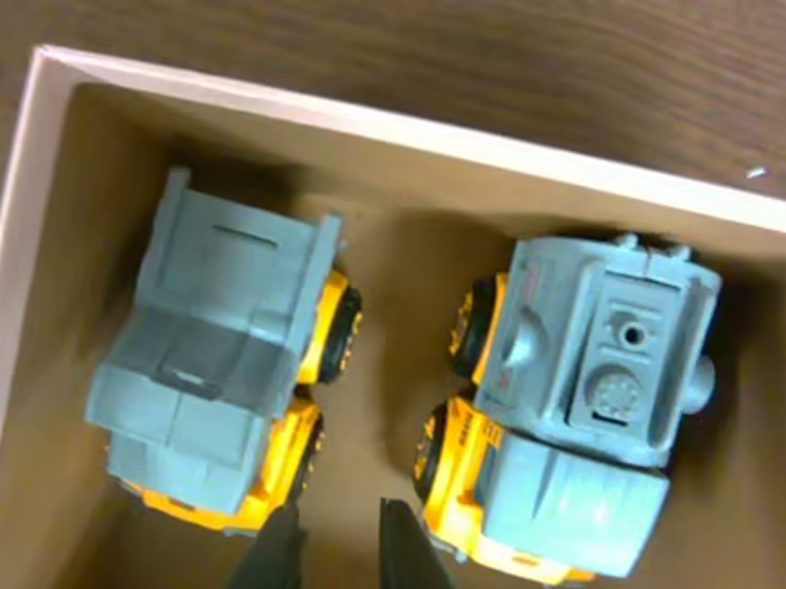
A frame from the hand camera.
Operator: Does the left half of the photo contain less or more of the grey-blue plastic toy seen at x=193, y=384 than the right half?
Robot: more
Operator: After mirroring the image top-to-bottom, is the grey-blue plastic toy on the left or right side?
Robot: left
